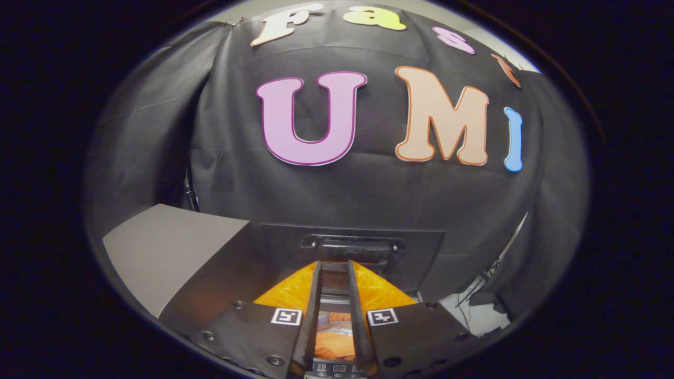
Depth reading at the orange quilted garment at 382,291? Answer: It's roughly 9.2 cm from the lens.
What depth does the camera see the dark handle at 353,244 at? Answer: 28.6 cm, roughly.
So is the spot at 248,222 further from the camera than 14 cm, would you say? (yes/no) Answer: Yes
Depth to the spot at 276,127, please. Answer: 43.0 cm, roughly.
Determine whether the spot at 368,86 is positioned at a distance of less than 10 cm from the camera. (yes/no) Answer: No
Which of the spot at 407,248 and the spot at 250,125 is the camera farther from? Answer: the spot at 250,125
